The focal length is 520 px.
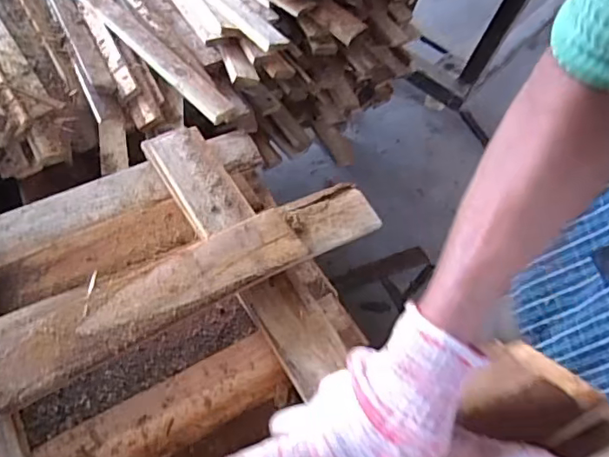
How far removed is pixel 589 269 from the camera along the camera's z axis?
0.605 meters

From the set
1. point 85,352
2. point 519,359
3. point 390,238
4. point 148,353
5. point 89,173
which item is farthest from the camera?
point 390,238

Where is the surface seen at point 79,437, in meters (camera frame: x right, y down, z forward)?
(-0.231, 0.215, 0.515)

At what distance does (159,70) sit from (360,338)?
0.505 metres

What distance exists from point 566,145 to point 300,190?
106.8 centimetres

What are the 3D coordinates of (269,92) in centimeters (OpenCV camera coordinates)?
(-6.9, -25.6, 97.7)

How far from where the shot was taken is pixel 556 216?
0.361 meters

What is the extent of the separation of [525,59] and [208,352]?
149.9 centimetres

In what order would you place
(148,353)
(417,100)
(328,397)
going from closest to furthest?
1. (328,397)
2. (148,353)
3. (417,100)

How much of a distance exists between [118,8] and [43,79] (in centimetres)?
20.8

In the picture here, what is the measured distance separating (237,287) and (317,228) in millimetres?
136

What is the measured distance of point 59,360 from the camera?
0.490 meters

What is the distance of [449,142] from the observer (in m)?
1.522

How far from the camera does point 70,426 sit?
1.700 ft

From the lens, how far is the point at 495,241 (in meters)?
0.349

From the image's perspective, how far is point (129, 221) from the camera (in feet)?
2.142

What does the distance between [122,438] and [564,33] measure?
0.510m

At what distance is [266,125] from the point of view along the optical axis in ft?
3.230

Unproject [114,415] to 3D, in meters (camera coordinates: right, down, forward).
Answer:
(-0.201, 0.197, 0.534)

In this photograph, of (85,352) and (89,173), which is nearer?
(85,352)

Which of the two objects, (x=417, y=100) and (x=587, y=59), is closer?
(x=587, y=59)

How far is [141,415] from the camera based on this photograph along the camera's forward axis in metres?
0.541

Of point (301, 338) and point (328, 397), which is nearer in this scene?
point (328, 397)
